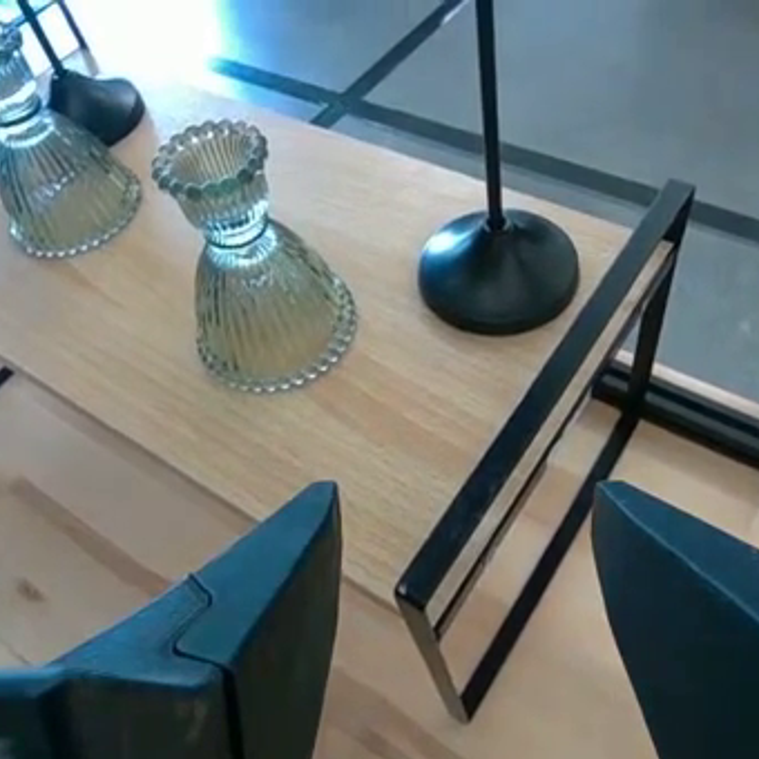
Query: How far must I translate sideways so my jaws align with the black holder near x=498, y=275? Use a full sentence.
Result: Centering the tool tip on the black holder near x=498, y=275 calls for a sideways translation of 0.9 inches right.
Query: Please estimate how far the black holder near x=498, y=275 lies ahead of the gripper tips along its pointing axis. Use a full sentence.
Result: Only counting the approach direction, the black holder near x=498, y=275 is forward of the fingertip plane by 7.8 inches.
